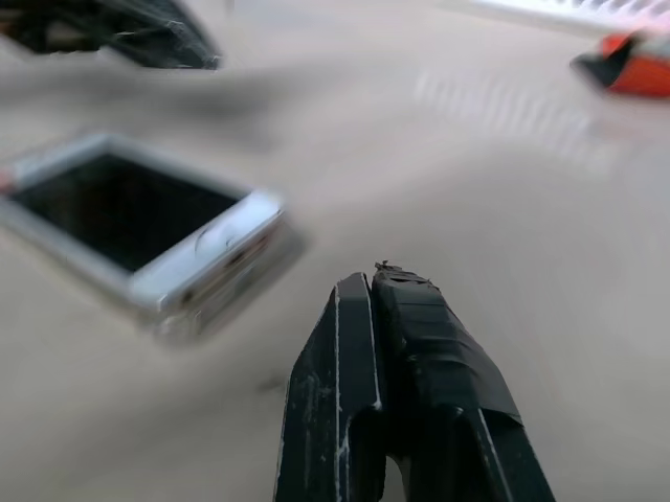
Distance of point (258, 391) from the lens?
9.7 centimetres

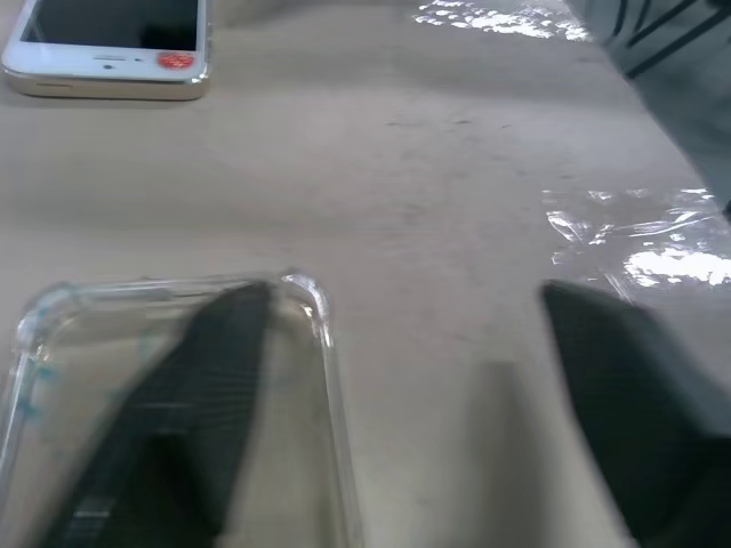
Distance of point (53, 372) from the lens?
8.8 centimetres

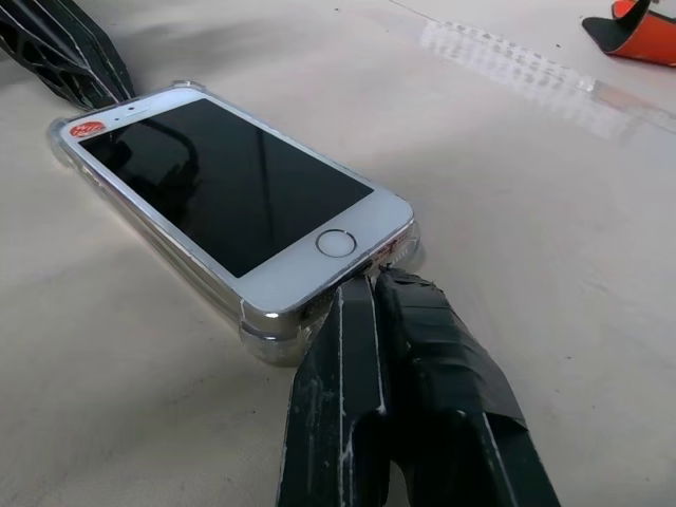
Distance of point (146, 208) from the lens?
11.4 centimetres

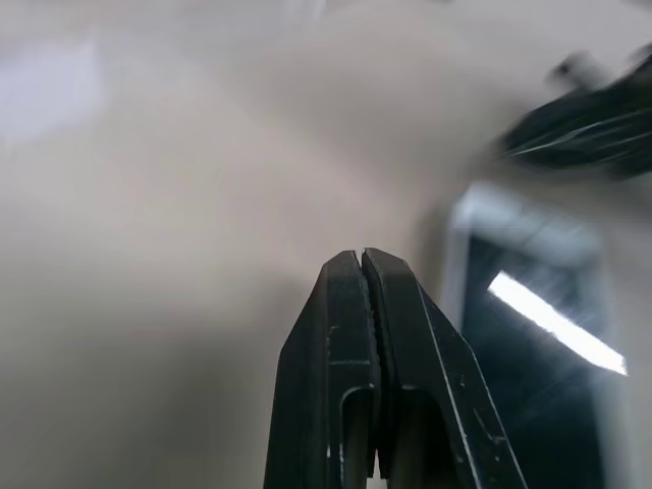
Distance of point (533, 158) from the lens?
18.9 centimetres

